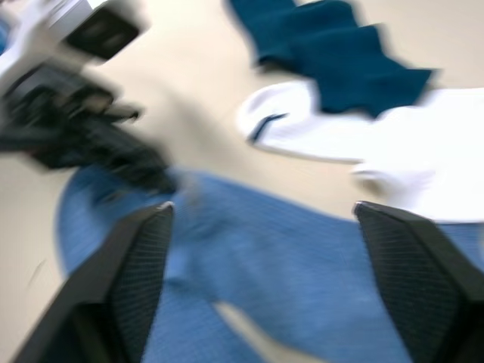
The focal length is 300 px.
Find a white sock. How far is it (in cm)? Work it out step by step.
Pixel: (280, 119)
Edges: (241, 106), (368, 130)
Span in the image = sqrt((368 - 241)^2 + (130 - 106)^2) = 129 px
Physical span: about 10.2 cm
Depth = focal length * physical span / span in the image = 300 * 10.2 / 129 = 23.7 cm
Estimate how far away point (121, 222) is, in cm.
7.7
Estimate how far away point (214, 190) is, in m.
0.202
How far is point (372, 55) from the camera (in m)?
0.260
